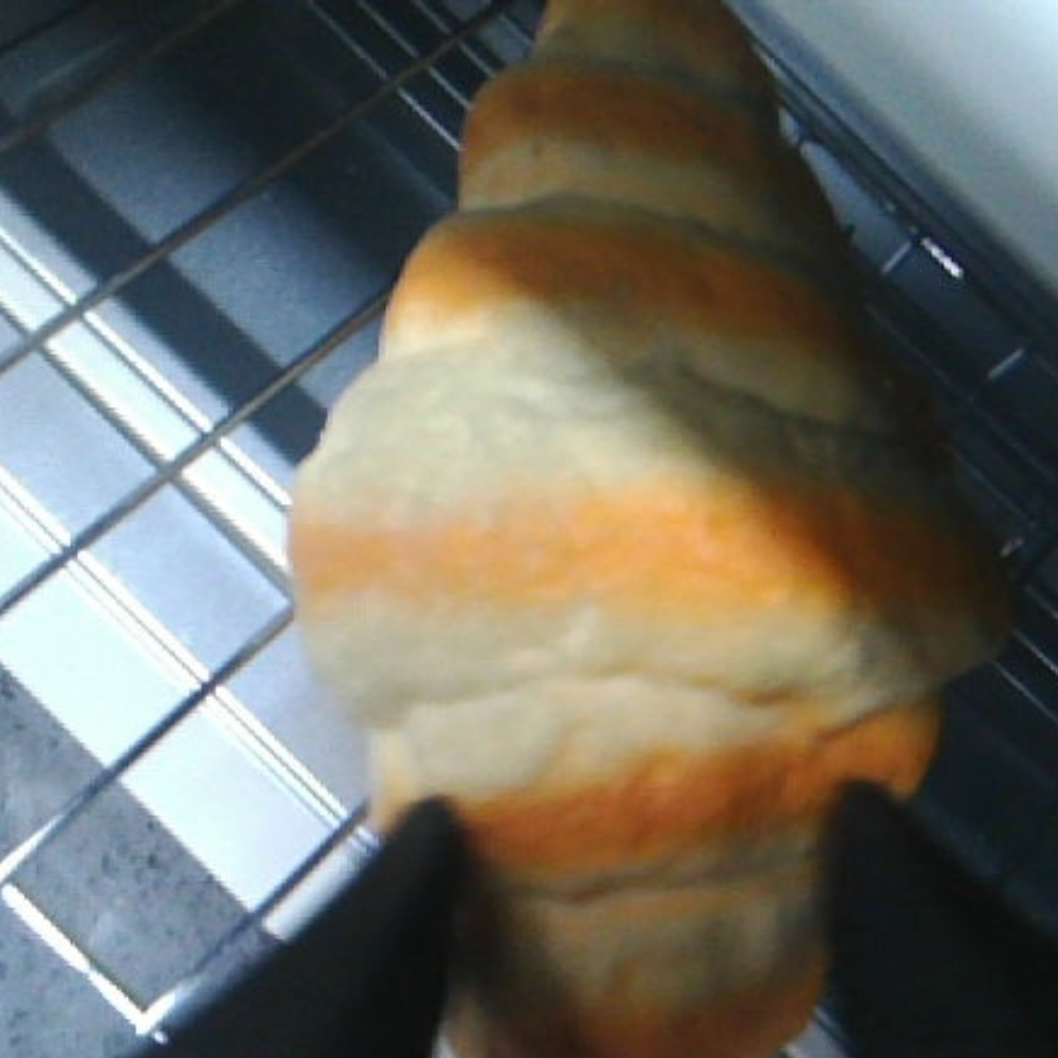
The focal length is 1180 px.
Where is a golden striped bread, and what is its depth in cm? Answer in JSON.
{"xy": [646, 571], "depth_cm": 10.8}
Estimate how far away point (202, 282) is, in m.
0.200
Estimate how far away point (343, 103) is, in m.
0.223
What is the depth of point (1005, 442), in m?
0.251
